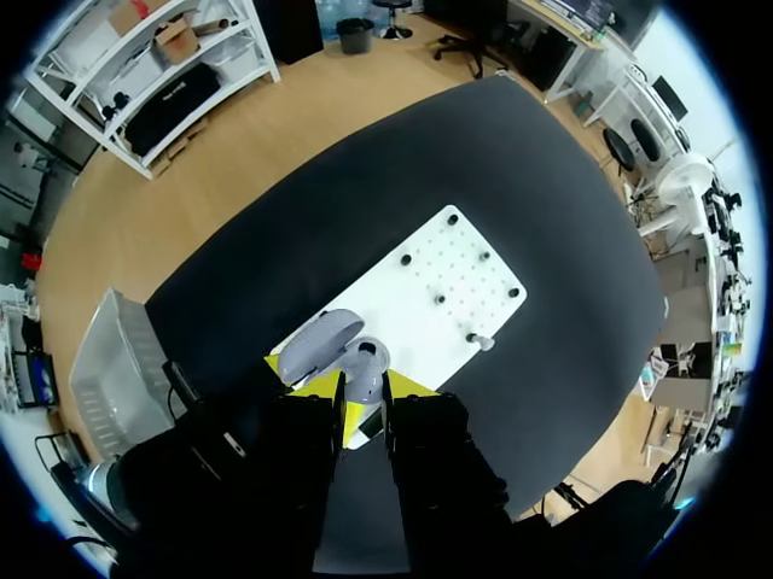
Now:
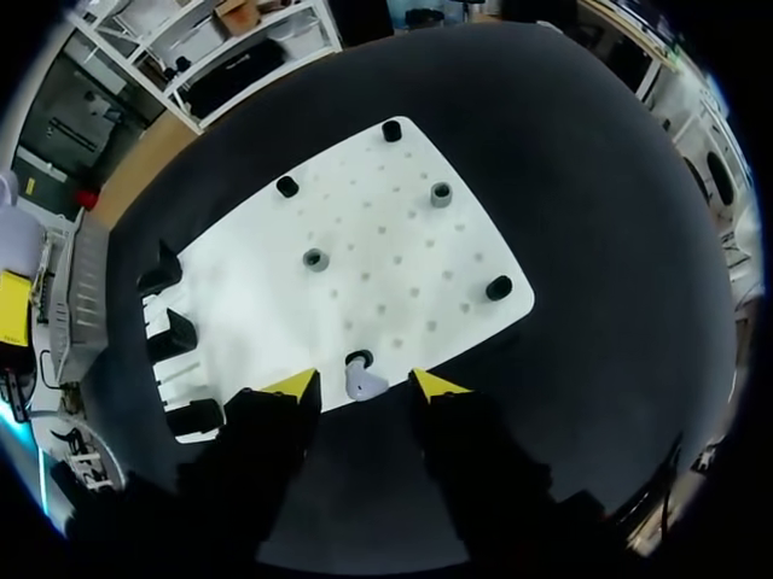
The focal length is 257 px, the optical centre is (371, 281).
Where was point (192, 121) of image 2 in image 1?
[134, 160]
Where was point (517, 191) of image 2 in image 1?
[511, 243]
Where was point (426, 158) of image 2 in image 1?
[471, 234]
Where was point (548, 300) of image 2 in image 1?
[532, 293]
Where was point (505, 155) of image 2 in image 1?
[503, 223]
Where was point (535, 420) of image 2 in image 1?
[539, 344]
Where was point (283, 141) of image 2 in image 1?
[373, 220]
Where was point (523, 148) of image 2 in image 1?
[511, 216]
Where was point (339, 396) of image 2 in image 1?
[464, 359]
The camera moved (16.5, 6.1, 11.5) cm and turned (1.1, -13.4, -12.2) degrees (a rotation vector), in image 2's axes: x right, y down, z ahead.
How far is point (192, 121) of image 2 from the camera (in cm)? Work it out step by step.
In image 1: (134, 160)
Lens distortion: too large to triangulate
Estimated depth ≈ 119.1 cm
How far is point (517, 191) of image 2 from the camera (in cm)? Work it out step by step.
In image 1: (511, 243)
Lens distortion: too large to triangulate
Estimated depth ≈ 13.9 cm
